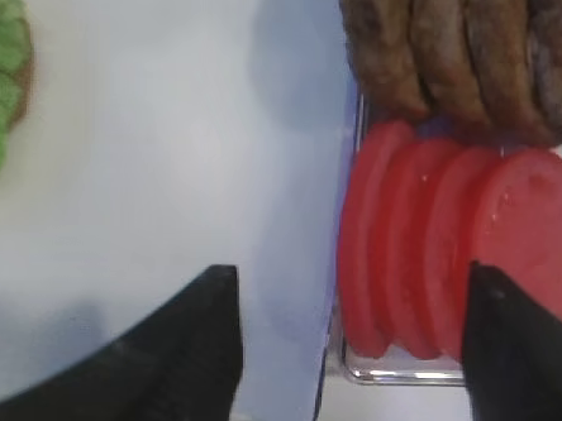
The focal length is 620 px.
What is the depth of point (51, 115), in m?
0.234
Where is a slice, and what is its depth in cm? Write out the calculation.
Location: (387, 138)
Edge pixels: (358, 353), (382, 124)
Apparent size = sqrt((382 - 358)^2 + (353 - 124)^2) = 230 px
Physical size: about 7.7 cm
Distance from the camera = focal length * physical size / apparent size = 620 * 7.7 / 230 = 20.8 cm
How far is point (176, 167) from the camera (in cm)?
24.1
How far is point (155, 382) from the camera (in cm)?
7.5
